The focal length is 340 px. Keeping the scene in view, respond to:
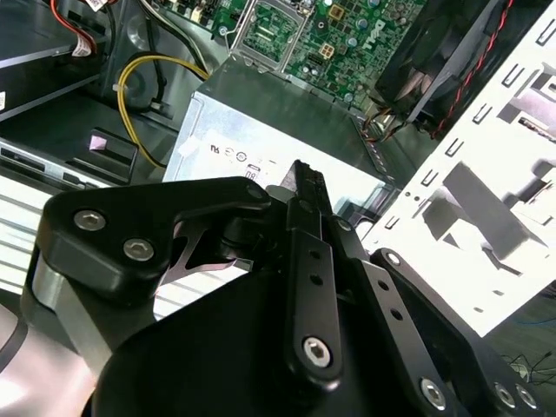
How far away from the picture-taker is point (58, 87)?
0.27m

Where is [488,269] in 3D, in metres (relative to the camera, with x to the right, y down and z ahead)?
(0.290, 0.087, 0.468)

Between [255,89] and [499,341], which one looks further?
[499,341]

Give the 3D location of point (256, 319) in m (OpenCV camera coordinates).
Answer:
(-0.005, 0.025, 0.076)

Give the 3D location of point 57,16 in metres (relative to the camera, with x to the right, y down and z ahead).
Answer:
(-0.155, -0.134, 0.240)

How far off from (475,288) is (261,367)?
518 mm

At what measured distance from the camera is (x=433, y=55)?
20.9 cm

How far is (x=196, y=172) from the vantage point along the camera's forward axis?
22.6 centimetres

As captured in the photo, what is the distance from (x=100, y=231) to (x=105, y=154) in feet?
0.57

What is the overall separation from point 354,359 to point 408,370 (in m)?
0.01

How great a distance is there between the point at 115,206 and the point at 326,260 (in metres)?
0.06

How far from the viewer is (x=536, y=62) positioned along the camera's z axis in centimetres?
16.9

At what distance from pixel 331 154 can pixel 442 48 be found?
9.1cm

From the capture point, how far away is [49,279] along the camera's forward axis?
7.6cm

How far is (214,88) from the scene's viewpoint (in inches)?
8.56

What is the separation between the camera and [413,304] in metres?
0.10

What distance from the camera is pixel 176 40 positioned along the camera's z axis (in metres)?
0.32

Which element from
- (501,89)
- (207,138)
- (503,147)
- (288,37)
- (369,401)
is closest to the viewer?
(369,401)

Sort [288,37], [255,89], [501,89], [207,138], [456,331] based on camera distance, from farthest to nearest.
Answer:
[288,37], [255,89], [207,138], [501,89], [456,331]

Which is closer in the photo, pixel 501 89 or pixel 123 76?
pixel 501 89

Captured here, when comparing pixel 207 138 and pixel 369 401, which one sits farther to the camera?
pixel 207 138

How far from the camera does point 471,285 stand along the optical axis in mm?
485

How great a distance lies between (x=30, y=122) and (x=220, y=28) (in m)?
0.17
